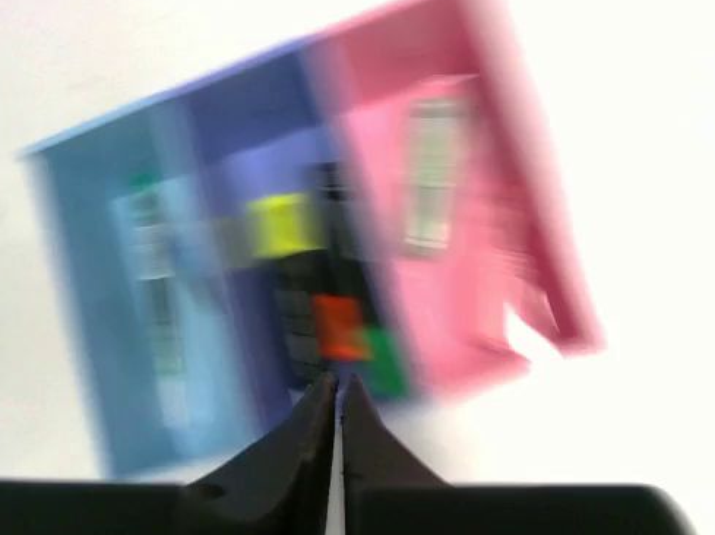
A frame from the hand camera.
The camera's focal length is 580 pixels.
Prompt: How far ahead of the fingertips is the light blue tray at 78,316, measured along the gripper's pointing direction? Tell me briefly.
Response: 8.9 cm from the fingertips.

Prompt: Horizontal alignment with the pink tray at 538,243 requires moving which way, left or right? Tell me briefly.
Response: Right, judging by the image.

Prompt: How far do I need to slide sideways to line up with the trays at 524,183? Tell me briefly.
Response: About 8.5 cm right, I think.

Prompt: how much left or right till im lined up with the light blue tray at 78,316
Tell me briefly.
Response: Approximately 12.8 cm left.

Prompt: How far in front of the tool tip does the trays at 524,183 sit along the approach axis, ignoring sideways offset? Tell me briefly.
Response: About 15.2 cm.

Prompt: What's the forward offset of the pink tray at 538,243 from the fingertips along the tool axis? Tell me briefly.
Response: The pink tray at 538,243 is 13.4 cm ahead.

